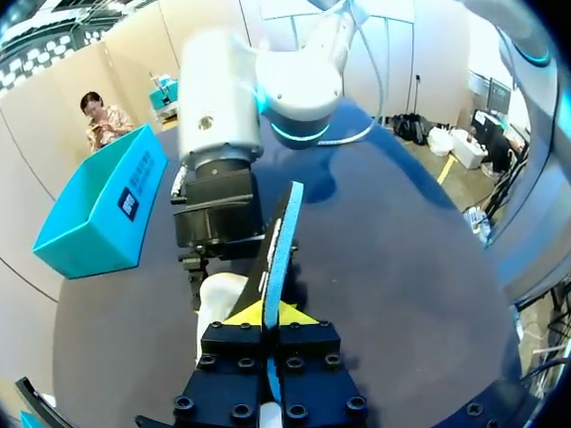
Which is closer to where the photo was taken from, point (x=390, y=294) or point (x=234, y=298)? point (x=234, y=298)
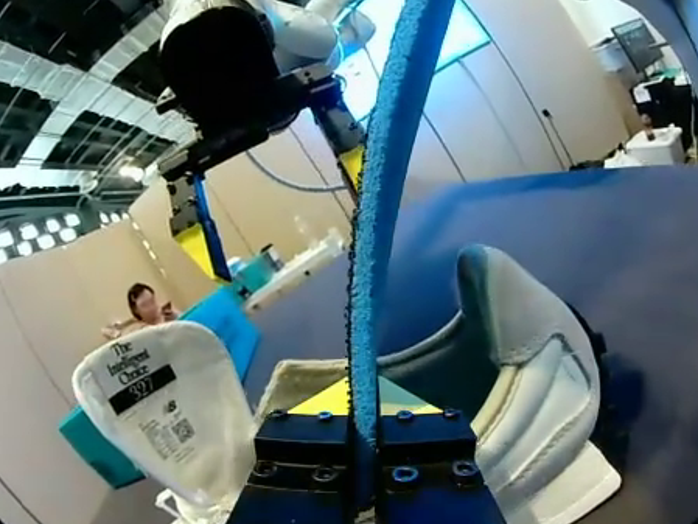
Which is closer to where the photo was taken from, point (x=174, y=297) or the insole at pixel (x=394, y=106)? insole at pixel (x=394, y=106)
